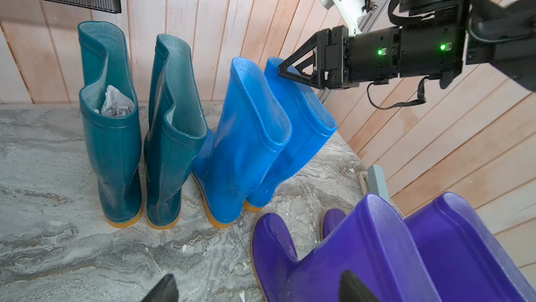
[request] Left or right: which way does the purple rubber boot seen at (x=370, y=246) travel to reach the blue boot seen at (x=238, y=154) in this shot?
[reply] Left
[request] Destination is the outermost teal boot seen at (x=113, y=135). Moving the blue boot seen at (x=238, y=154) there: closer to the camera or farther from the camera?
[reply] Closer
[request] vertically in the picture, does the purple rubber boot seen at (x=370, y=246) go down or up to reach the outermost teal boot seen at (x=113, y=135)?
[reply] Up
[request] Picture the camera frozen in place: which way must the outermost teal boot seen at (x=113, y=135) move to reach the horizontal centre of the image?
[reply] Right
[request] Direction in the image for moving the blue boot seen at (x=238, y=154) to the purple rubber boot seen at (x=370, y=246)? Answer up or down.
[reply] Down
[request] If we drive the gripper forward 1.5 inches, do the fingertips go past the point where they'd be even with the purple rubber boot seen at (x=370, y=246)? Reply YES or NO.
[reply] NO
